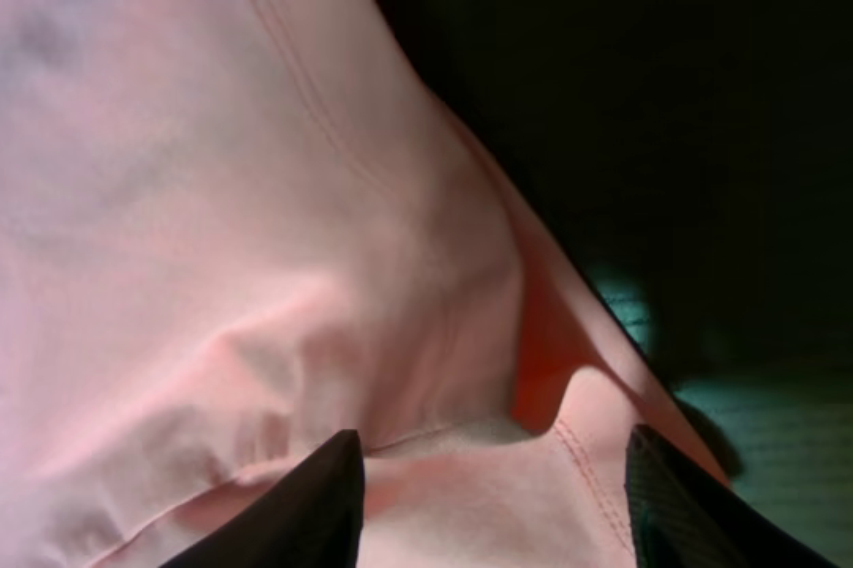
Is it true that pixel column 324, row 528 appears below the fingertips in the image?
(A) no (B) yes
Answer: B
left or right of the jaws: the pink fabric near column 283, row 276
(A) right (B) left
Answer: B
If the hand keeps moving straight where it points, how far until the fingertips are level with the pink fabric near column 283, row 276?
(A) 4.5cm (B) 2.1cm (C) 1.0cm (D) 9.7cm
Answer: B
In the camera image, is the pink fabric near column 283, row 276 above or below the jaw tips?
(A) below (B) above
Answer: B
